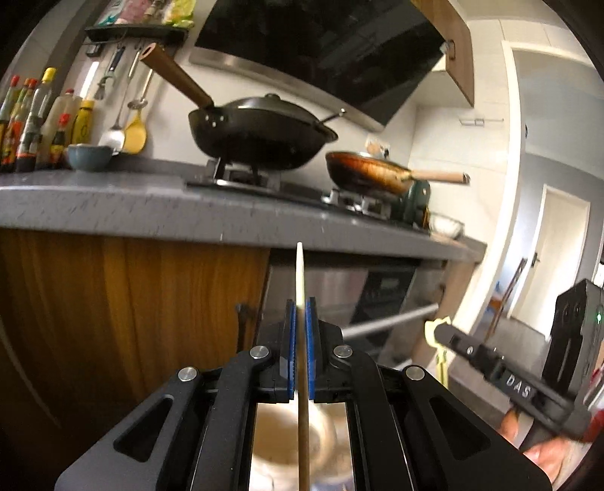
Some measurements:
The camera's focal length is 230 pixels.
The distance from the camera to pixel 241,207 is 235 millimetres.
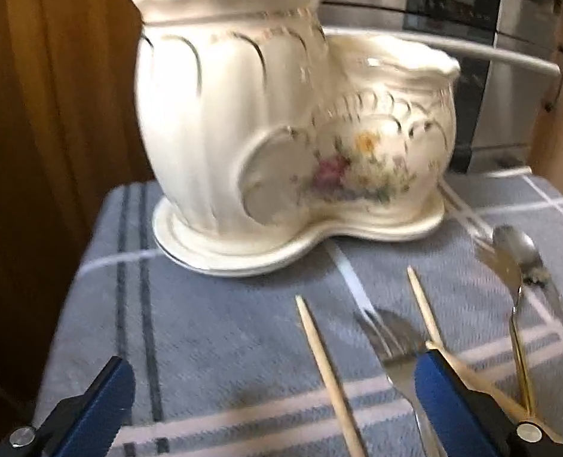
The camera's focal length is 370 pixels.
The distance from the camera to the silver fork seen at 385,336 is 175 millimetres.
